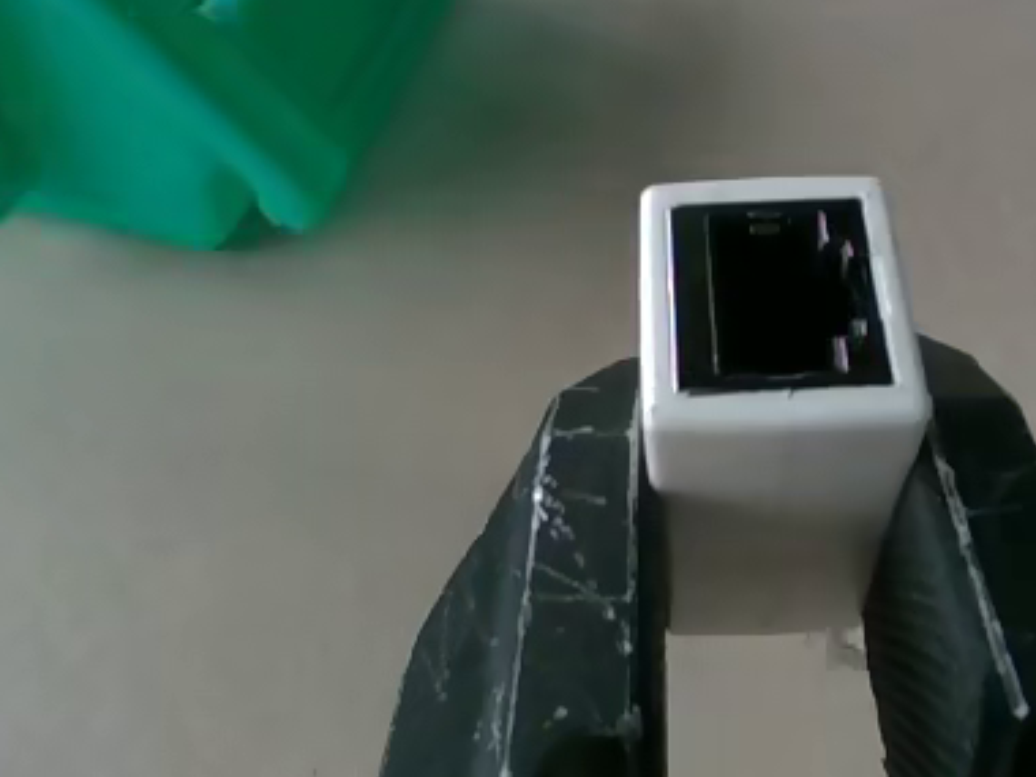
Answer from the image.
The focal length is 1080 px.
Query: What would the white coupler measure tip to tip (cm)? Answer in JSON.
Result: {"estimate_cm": 3.5}
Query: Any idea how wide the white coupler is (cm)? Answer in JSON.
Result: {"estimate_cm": 1.8}
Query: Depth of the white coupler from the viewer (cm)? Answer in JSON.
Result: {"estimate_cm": 8.4}
